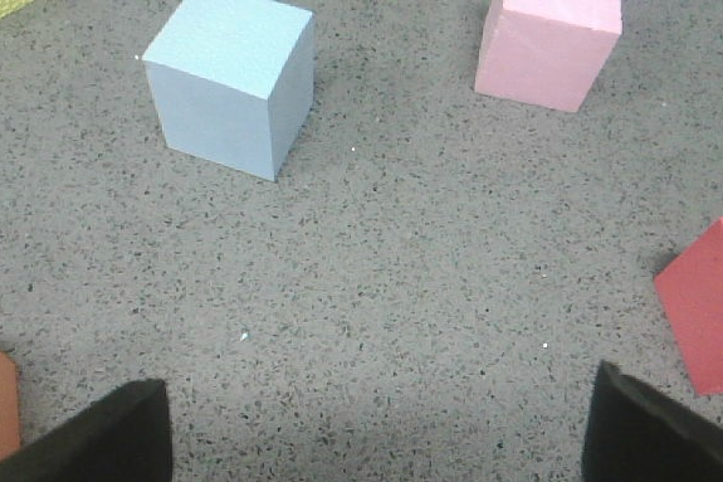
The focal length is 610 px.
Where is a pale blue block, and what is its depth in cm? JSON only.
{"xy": [228, 62], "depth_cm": 27.8}
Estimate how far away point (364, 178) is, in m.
0.331
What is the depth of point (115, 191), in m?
0.311
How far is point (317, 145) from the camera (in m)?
0.338
